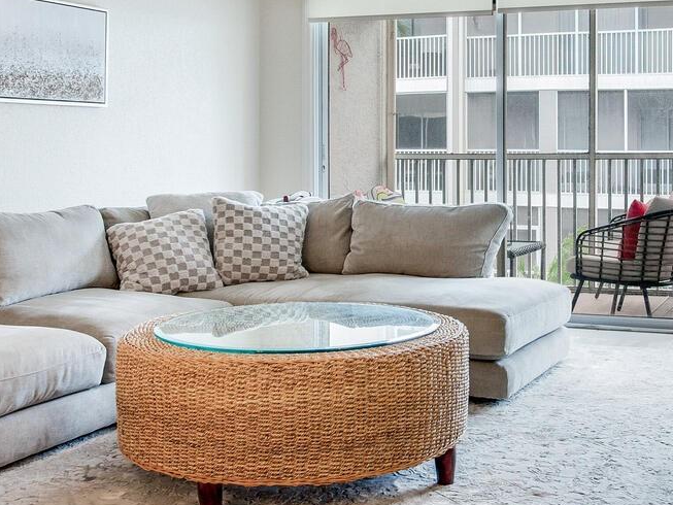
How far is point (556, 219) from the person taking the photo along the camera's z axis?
6130 millimetres

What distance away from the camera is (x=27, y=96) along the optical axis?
4.81 meters

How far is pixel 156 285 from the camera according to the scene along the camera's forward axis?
186 inches

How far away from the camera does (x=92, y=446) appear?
3721 mm

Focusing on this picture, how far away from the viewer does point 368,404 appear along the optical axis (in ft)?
9.54

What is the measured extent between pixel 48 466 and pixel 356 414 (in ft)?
3.91

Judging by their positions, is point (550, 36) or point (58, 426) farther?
point (550, 36)

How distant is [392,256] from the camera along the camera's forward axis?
4983 mm

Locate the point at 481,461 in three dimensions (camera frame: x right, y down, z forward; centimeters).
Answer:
(50, 70, 337)

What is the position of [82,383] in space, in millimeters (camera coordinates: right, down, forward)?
(-875, 452, 3704)

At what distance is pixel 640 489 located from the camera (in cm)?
304

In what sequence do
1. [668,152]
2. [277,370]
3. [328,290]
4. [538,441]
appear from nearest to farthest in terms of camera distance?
1. [277,370]
2. [538,441]
3. [328,290]
4. [668,152]

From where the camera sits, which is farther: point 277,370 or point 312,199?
point 312,199

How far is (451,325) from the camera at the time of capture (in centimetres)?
336

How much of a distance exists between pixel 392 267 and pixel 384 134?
174cm

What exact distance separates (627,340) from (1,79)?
340cm

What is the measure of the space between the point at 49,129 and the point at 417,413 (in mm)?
2777

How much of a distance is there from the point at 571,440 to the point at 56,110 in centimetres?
298

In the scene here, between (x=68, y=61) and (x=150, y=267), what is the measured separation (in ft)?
3.74

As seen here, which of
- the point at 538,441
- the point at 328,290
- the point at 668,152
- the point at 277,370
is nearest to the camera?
the point at 277,370

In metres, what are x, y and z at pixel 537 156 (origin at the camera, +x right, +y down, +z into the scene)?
(1.26, -0.60, 6.05)

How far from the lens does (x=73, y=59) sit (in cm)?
505

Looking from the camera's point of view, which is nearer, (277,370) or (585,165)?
(277,370)
